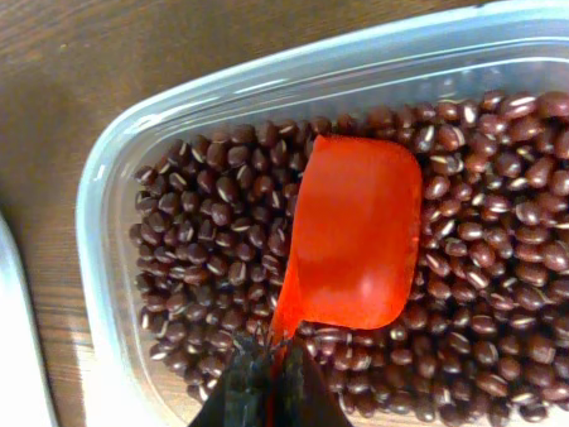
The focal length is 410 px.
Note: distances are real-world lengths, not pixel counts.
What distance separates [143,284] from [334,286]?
0.07 metres

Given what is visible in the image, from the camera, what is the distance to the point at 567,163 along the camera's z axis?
0.10 metres

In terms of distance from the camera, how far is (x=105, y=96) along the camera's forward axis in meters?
0.21

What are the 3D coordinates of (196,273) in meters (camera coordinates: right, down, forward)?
(-0.027, 0.018, 0.126)

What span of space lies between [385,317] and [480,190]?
0.04m

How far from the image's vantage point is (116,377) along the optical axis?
5.11 inches

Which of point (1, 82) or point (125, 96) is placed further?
point (1, 82)

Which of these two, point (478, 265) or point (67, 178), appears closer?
point (478, 265)

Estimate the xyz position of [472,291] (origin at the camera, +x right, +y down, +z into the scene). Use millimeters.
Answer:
(51, 21, 111)

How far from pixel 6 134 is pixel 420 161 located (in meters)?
0.26

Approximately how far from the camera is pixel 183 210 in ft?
0.42

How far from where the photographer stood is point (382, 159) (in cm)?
10.6

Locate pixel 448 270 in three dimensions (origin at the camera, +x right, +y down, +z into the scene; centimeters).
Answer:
(4.5, 1.6, 11.2)

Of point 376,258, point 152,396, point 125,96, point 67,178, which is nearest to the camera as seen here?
point 376,258

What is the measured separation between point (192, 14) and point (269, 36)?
42 millimetres

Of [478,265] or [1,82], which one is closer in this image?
[478,265]

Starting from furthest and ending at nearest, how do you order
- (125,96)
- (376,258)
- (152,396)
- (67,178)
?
(67,178) → (125,96) → (152,396) → (376,258)

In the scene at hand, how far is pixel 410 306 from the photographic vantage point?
11.8 centimetres

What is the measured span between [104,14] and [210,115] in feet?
0.45

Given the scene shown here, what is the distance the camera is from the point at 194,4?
0.18 meters

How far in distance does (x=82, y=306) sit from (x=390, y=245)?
207mm

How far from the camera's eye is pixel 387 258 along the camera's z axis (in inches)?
4.06

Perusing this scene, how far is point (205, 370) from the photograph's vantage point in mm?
130
